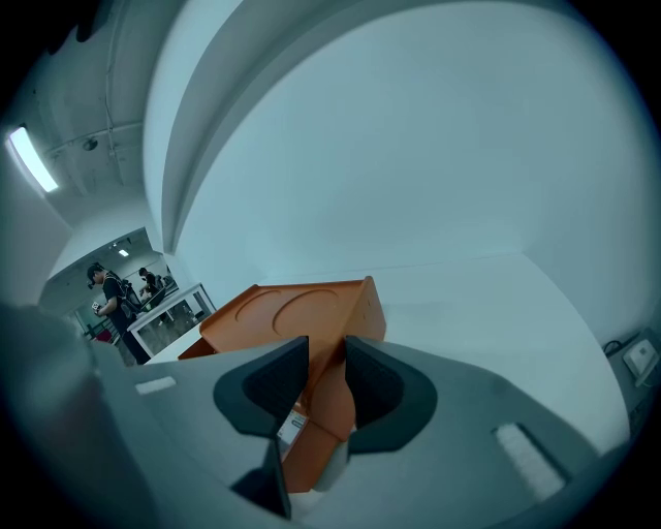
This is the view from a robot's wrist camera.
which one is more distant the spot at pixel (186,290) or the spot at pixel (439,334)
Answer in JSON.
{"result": "spot at pixel (186,290)"}

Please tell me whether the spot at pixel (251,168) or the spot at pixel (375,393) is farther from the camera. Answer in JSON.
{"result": "spot at pixel (251,168)"}

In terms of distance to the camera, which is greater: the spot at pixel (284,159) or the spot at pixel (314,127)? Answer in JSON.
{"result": "spot at pixel (284,159)"}

